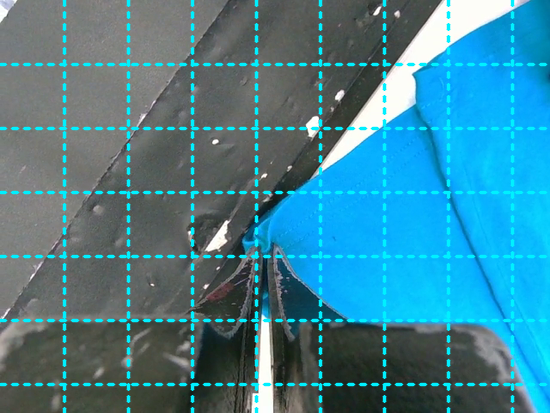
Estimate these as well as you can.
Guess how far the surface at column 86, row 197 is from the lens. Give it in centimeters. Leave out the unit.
12.9
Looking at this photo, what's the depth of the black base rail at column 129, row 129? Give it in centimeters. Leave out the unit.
12.9
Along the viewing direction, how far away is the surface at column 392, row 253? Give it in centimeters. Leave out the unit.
16.3
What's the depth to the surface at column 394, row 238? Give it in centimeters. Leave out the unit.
16.2
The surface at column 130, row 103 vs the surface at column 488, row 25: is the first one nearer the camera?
yes
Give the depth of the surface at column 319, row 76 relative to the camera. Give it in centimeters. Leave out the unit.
14.4
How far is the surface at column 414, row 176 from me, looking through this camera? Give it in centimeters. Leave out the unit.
16.0
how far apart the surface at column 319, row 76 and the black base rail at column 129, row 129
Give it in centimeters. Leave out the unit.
8.1
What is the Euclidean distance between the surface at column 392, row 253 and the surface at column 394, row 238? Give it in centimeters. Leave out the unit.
0.7
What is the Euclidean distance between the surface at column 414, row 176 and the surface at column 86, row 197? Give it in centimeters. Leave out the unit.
14.3
